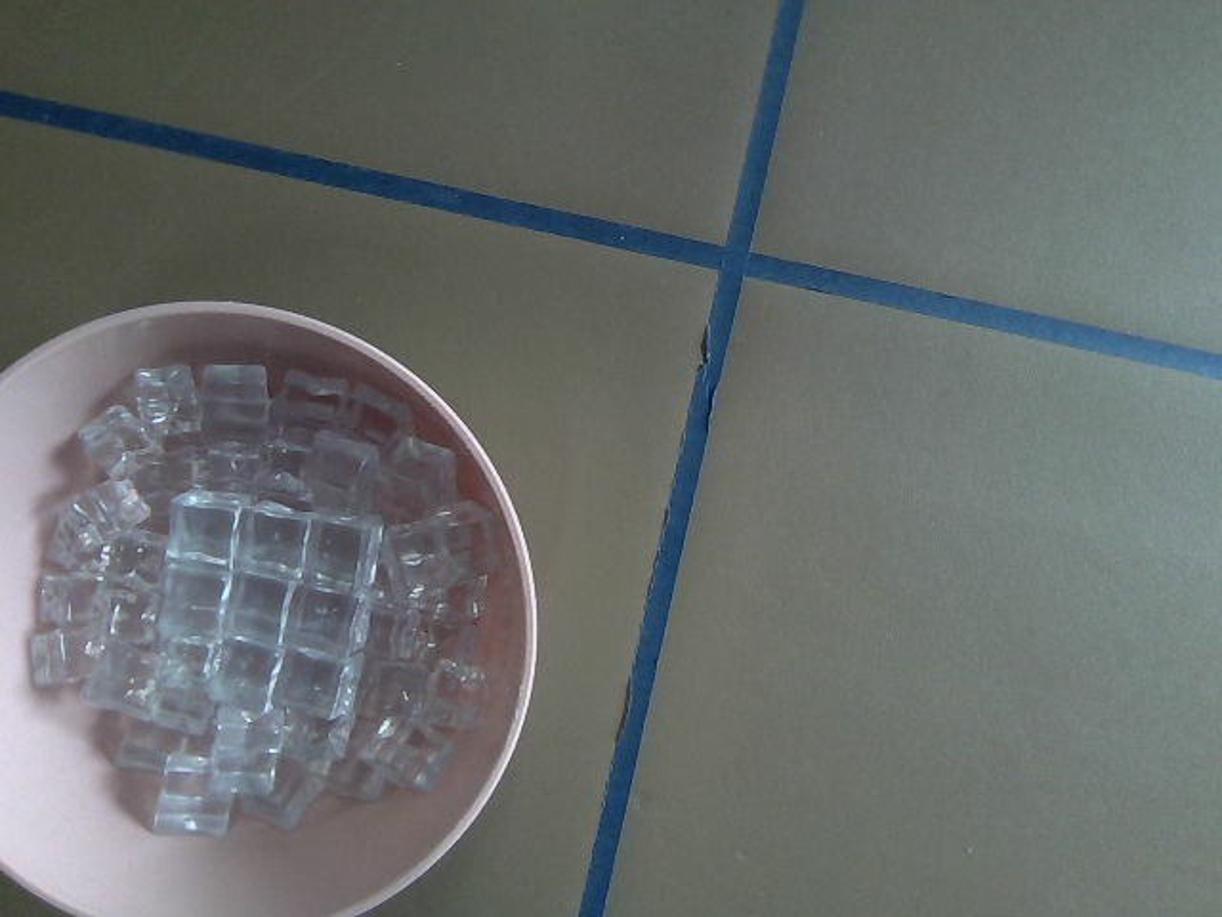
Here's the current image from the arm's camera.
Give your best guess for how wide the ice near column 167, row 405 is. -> 0.8 inches
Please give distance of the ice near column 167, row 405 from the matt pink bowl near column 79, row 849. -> 6.1 inches
